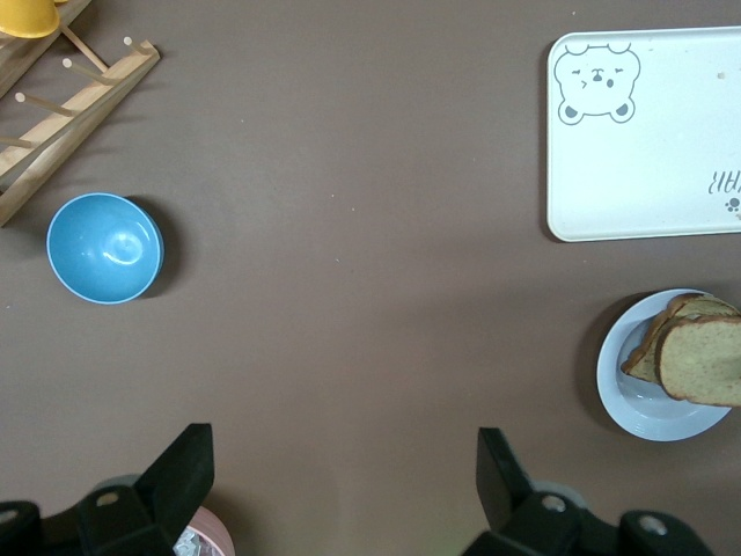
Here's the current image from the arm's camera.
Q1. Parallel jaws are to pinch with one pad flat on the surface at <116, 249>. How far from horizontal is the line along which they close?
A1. Approx. 82°.

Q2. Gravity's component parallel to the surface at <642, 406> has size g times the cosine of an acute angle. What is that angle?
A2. Approx. 76°.

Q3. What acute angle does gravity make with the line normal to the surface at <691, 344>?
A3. Approx. 18°.

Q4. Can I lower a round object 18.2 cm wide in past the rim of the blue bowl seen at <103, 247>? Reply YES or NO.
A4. NO.

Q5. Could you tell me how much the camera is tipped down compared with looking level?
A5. Approx. 82°.

